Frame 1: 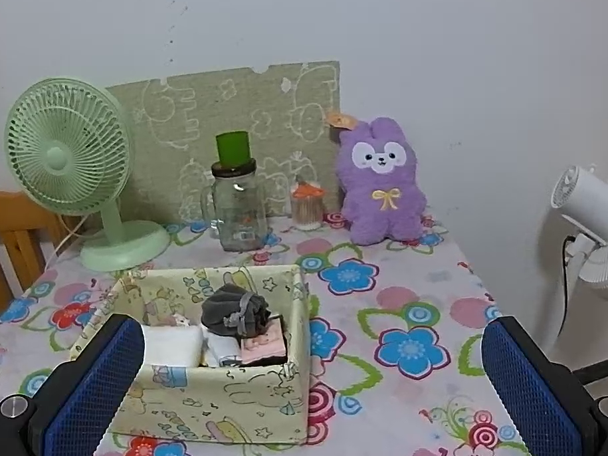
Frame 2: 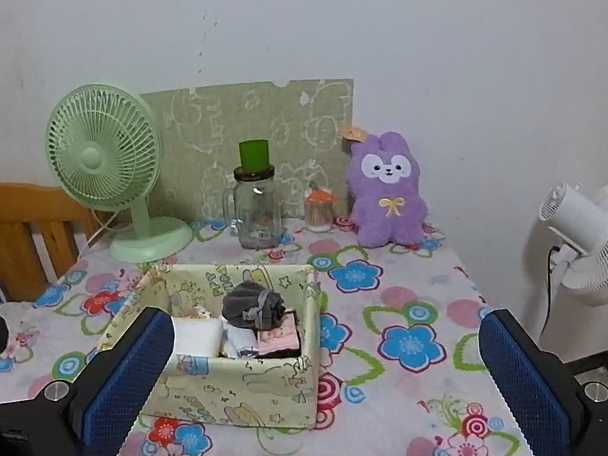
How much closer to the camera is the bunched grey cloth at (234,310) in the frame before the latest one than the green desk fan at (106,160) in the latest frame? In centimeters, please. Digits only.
13.9
